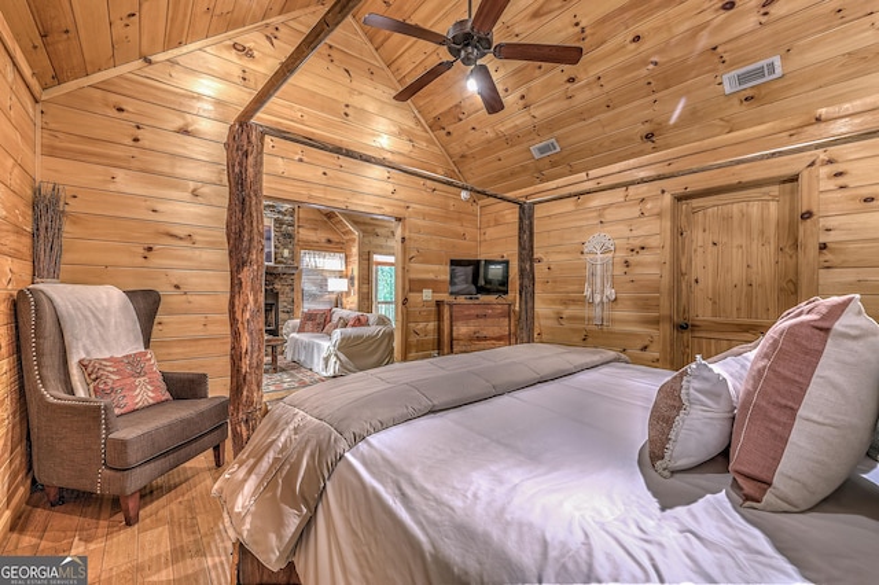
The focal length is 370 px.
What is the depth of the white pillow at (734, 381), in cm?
110.4
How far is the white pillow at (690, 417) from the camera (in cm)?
94.0
